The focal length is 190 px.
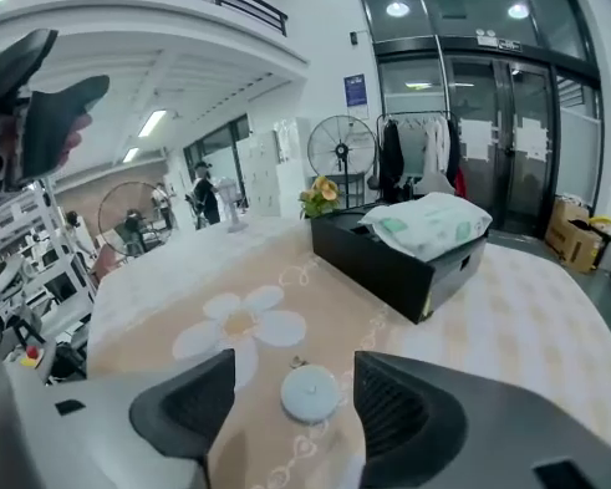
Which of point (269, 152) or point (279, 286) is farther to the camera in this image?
point (269, 152)

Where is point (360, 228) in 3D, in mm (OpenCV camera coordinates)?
(95, -29, 324)

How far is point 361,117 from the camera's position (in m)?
2.495

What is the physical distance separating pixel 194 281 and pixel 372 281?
344mm

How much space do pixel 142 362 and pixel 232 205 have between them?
54.7 cm

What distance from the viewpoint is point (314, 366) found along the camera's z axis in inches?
6.72

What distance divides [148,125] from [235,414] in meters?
4.285

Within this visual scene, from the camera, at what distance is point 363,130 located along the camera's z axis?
255.6 centimetres

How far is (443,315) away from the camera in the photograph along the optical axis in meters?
0.218

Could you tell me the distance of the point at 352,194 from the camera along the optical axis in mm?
3033

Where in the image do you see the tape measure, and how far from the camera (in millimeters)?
[310,392], 143 millimeters

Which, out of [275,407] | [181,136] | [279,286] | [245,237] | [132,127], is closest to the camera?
[275,407]

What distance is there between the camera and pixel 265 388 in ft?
0.508

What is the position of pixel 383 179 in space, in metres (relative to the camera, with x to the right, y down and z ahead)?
(1.155, -0.957, 2.650)

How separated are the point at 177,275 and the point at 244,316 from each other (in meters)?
0.255

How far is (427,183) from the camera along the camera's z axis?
2070 millimetres

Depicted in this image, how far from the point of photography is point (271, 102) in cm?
302.8

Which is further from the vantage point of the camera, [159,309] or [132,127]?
[132,127]
